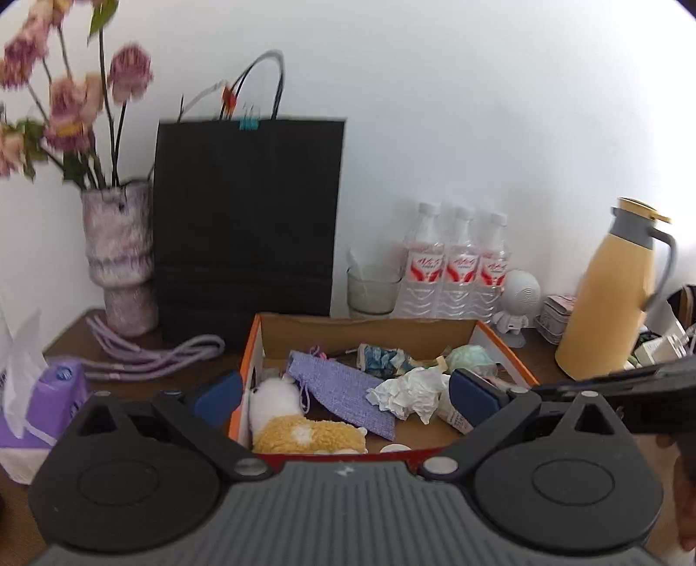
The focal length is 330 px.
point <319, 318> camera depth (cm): 43.2
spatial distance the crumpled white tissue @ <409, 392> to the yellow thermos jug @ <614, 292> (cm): 36.0
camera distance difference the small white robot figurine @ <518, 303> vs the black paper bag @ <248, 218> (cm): 12.5
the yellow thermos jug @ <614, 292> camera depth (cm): 37.4
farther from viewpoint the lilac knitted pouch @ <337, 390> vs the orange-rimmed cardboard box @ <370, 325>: orange-rimmed cardboard box
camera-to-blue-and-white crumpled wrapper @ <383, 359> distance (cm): 41.5
